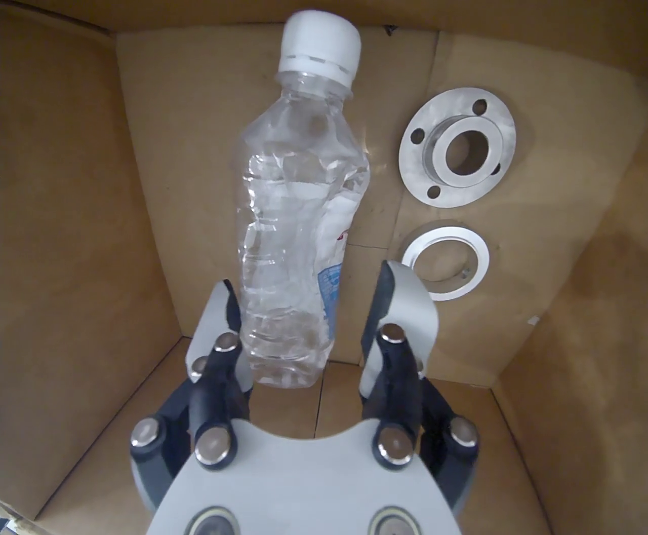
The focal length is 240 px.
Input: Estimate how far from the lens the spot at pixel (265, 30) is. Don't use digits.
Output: eleven centimetres
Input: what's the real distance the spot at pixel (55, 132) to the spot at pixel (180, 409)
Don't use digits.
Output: fourteen centimetres
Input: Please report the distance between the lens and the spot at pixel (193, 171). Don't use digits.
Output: sixteen centimetres
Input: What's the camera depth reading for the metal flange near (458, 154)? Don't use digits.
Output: thirteen centimetres
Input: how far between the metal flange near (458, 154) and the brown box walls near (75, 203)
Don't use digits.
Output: twenty-one centimetres
